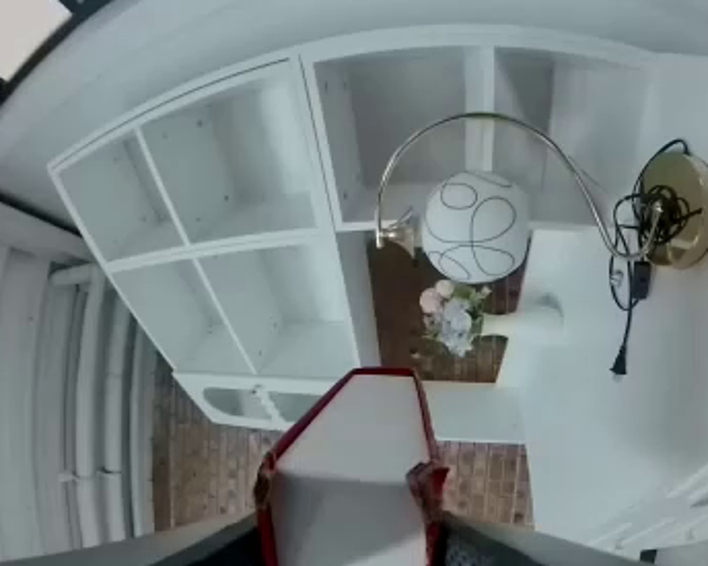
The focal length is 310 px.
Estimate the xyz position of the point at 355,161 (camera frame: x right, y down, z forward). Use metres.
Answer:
(0.003, -0.272, 0.703)

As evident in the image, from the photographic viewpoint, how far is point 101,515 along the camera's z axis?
1.041m

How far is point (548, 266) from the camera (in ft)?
2.596

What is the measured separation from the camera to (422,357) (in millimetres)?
1287

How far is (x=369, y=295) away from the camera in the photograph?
937 millimetres

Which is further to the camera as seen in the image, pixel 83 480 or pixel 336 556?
pixel 83 480

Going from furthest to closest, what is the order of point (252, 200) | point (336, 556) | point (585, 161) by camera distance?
1. point (252, 200)
2. point (585, 161)
3. point (336, 556)

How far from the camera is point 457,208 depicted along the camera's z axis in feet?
1.189

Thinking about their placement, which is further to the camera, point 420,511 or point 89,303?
point 89,303

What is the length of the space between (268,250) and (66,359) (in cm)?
148.9

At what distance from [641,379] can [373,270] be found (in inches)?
45.85

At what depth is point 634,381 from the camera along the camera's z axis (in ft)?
1.322

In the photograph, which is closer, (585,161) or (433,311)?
(585,161)

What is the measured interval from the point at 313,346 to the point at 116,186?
2.547ft

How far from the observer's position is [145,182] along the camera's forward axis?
879mm

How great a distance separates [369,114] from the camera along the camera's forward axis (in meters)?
0.792

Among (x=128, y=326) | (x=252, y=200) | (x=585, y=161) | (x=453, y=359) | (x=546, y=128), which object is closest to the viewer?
(x=585, y=161)

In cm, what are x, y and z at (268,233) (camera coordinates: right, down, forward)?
(-17.7, -10.7, 65.5)

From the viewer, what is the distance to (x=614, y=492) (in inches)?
15.01

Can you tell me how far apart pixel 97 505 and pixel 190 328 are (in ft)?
3.762

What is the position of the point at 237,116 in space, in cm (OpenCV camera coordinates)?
(-28.8, -43.6, 76.2)

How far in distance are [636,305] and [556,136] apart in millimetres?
445

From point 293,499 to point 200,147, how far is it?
82.8cm
